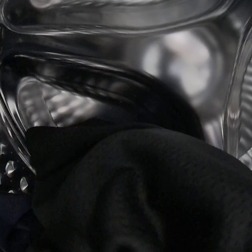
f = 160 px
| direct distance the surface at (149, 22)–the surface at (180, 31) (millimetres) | 30 |
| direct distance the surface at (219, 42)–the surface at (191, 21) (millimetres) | 35 |
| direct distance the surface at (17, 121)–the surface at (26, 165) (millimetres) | 66 |
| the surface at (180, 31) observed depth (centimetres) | 11.9 |
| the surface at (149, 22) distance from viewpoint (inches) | 4.8 |
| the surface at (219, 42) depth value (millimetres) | 119 |
